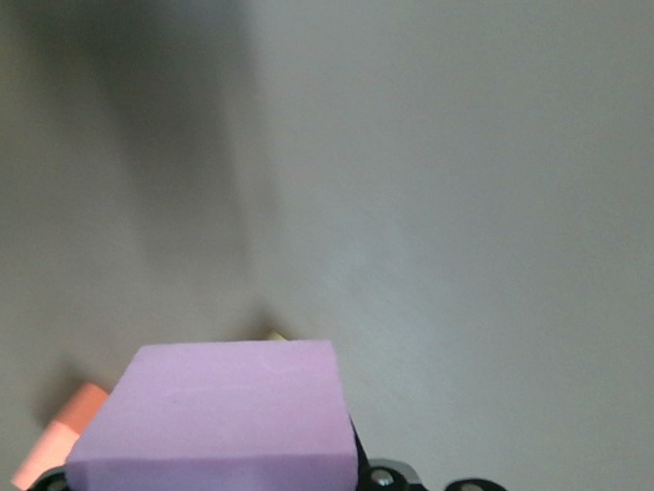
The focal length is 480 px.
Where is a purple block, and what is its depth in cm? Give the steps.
Pixel: (217, 446)
Opposite edges: (75, 445), (355, 445)
Apparent size = 355 - 75 = 280 px
Real size ≈ 5.8 cm
Depth = focal length · real size / apparent size = 480 · 5.8 / 280 = 9.9 cm
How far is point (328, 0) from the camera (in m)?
0.325
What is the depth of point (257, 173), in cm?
34.7
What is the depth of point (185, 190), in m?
0.351
